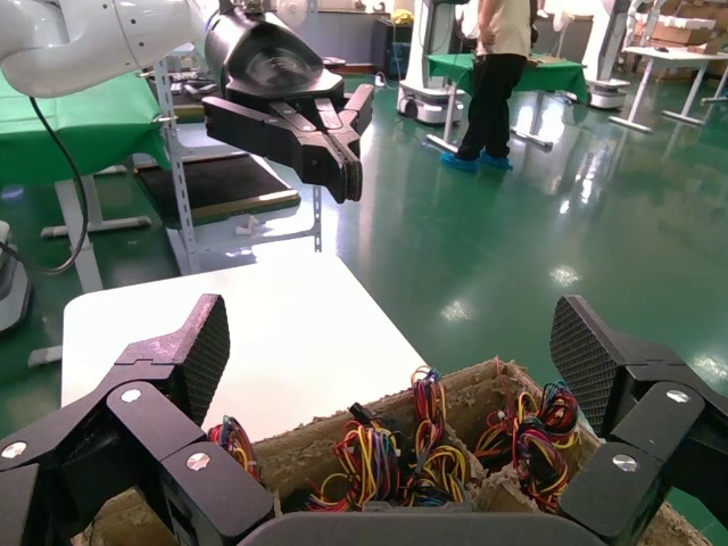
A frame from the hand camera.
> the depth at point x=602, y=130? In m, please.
Roughly 4.76 meters.
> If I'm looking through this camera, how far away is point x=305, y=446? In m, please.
Roughly 0.40 meters.
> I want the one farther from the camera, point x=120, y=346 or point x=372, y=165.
Point x=372, y=165.
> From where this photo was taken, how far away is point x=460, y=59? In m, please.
Roughly 3.83 meters.
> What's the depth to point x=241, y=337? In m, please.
Roughly 0.92 meters.
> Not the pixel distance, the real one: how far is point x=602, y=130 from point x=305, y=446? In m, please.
Roughly 5.17 meters.
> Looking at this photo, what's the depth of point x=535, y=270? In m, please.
Roughly 2.54 meters.
